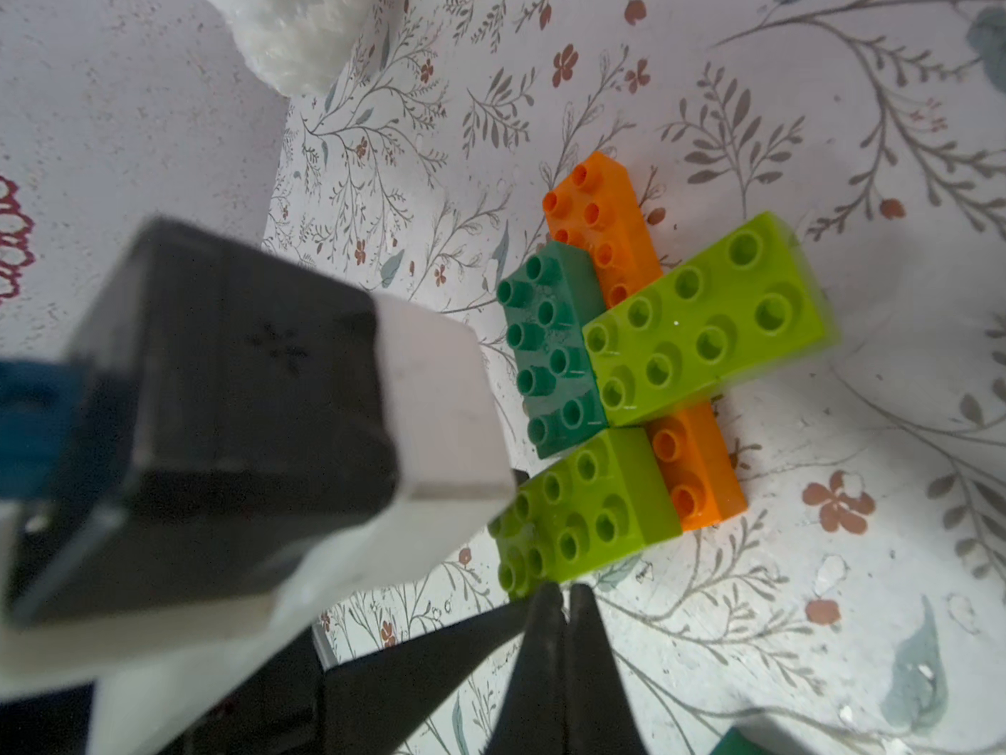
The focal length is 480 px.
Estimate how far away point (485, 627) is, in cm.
12.3
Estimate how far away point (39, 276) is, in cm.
46.6
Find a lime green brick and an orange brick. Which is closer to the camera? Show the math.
Lime green brick: at (735, 313), depth ≈ 12.1 cm
Orange brick: at (688, 437), depth ≈ 14.2 cm
Comparison: 12.1 < 14.2
Answer: lime green brick
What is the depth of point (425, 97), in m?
0.304
